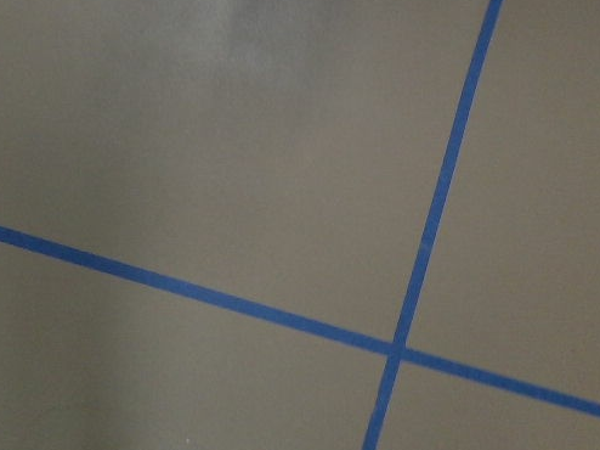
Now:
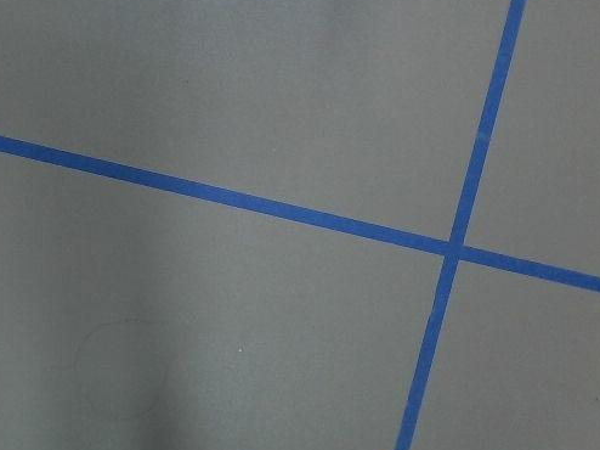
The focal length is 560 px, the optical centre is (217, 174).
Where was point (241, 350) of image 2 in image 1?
[190, 444]
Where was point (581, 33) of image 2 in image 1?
[510, 160]
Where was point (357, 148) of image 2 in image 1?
[311, 251]
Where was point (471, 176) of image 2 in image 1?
[413, 283]
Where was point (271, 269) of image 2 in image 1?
[224, 362]
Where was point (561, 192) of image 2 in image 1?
[493, 302]
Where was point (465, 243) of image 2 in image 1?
[407, 345]
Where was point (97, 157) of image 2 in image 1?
[65, 244]
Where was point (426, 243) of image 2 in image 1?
[371, 344]
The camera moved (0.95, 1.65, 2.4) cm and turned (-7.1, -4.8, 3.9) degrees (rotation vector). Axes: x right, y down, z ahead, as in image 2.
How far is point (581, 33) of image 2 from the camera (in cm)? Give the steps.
In image 1: (510, 160)
Lens distortion: small
Without the rotation = (510, 160) rotated by (7.1, 4.8, -3.9) degrees = (573, 65)
Parallax in y = 65 - 33 = 32 px
Pixels from centre = 65 - 174 = -109 px
Depth = (focal length × move down - pixels from centre × move ahead) / parallax = (560 × 1.65 - (-109) × 2.4) / 32 = (924 - (-261.6)) / 32 = 1185.6 / 32 = 37.0 cm
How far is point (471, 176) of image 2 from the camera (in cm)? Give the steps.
In image 1: (413, 283)
Lens distortion: small
Without the rotation = (413, 283) rotated by (7.1, 4.8, -3.9) degrees = (469, 199)
Parallax in y = 199 - 176 = 23 px
Pixels from centre = 199 - 174 = 25 px
Depth = (focal length × move down - pixels from centre × move ahead) / parallax = (560 × 1.65 - 25 × 2.4) / 23 = (924 - 60) / 23 = 864 / 23 = 37.6 cm
